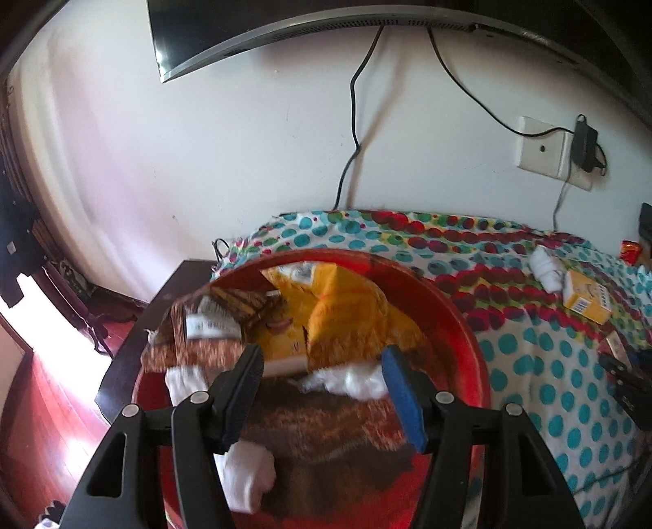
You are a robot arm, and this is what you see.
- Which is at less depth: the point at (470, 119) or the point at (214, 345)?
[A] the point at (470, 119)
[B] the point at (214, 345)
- [B] the point at (214, 345)
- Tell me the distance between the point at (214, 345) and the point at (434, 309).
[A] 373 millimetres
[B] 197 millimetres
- [B] 197 millimetres
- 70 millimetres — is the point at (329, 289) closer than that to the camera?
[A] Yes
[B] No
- [B] No
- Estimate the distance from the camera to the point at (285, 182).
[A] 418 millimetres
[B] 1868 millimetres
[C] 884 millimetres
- [A] 418 millimetres
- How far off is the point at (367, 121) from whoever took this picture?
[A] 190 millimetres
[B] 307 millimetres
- [B] 307 millimetres
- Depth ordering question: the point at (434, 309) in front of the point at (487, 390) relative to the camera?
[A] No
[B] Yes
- [A] No
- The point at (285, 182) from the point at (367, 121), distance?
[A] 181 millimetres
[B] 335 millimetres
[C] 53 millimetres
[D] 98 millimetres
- [A] 181 millimetres
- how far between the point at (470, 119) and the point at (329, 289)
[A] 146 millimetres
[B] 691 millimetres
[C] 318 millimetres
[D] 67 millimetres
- [C] 318 millimetres
